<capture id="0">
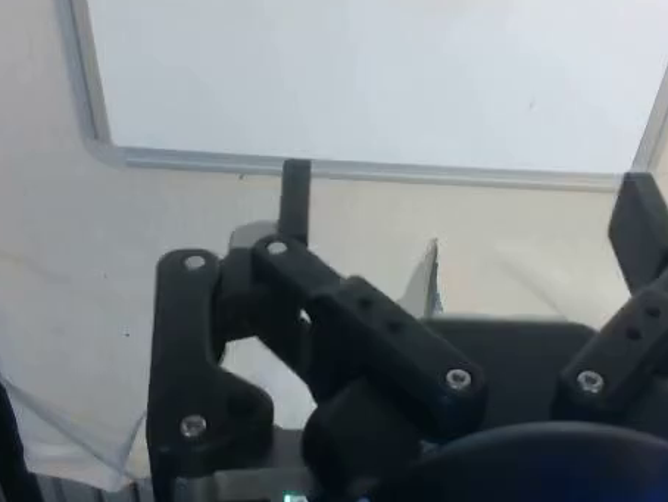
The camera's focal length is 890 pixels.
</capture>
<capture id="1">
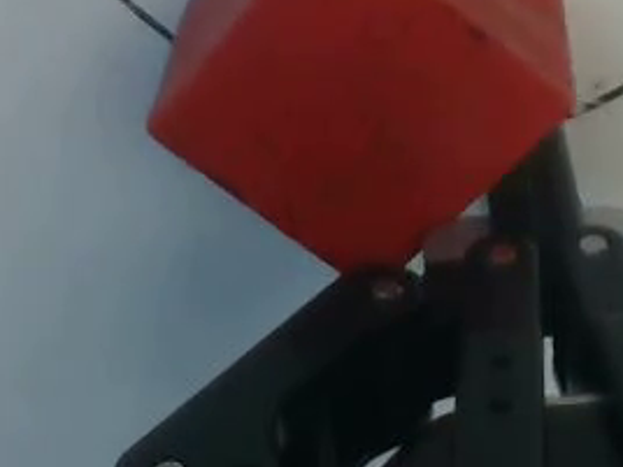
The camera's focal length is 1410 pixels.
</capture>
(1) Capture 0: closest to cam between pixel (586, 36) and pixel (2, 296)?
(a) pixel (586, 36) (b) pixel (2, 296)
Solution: a
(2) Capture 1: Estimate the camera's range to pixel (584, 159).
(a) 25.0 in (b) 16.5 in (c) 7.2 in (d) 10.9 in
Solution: d
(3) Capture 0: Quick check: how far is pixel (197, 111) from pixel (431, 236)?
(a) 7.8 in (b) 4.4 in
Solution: a
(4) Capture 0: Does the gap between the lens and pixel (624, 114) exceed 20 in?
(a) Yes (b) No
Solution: a
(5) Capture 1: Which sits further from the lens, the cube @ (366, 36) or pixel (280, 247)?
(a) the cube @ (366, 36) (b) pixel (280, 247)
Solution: b
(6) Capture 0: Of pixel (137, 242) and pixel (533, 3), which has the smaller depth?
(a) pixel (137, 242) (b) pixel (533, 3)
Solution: b
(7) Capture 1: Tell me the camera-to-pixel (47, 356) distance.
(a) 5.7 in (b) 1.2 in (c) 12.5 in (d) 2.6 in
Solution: c
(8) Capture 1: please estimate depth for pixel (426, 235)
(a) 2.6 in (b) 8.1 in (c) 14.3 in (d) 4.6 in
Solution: b
